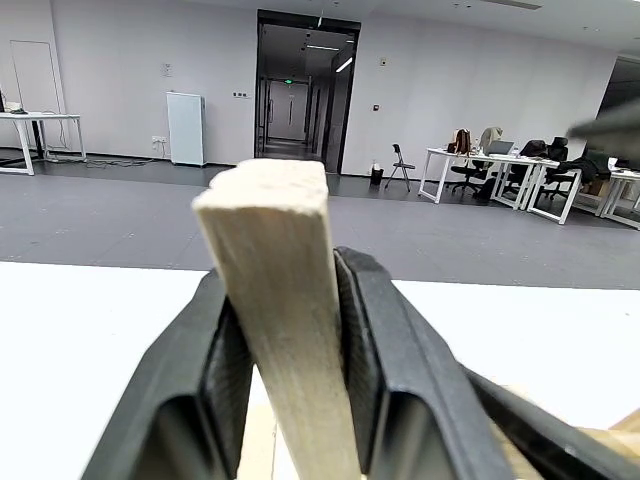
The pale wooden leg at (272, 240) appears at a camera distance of 60 mm.
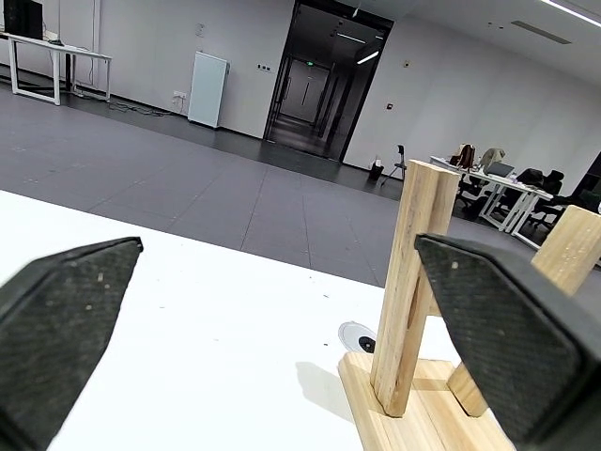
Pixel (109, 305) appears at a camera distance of 82 mm.
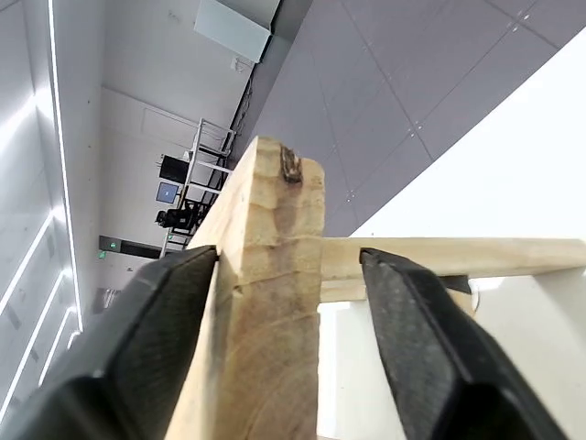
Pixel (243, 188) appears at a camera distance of 100 mm.
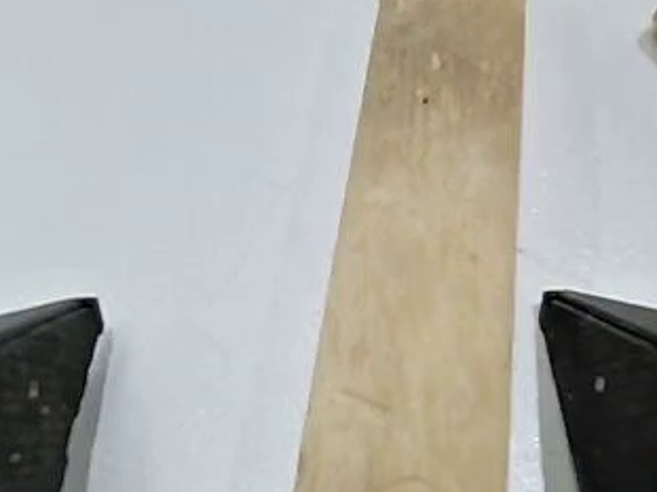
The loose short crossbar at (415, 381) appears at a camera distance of 81 mm.
